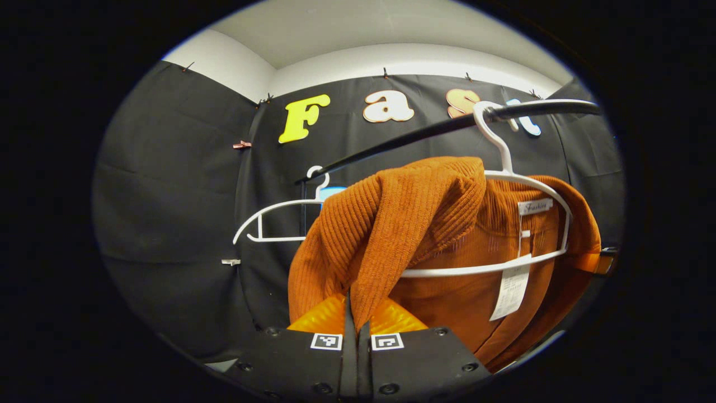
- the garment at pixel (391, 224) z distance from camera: 0.10m
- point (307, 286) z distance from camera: 0.12m
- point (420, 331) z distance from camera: 0.06m
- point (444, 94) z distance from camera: 0.64m
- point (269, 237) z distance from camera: 0.79m
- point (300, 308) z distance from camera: 0.11m
